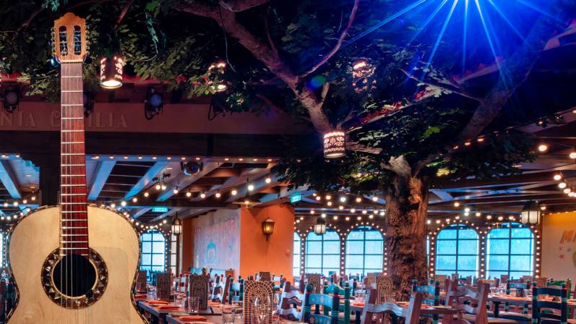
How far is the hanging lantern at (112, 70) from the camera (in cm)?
445.7
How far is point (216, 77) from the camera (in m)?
5.277
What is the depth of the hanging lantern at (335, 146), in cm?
591.0
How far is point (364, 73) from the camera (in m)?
5.078
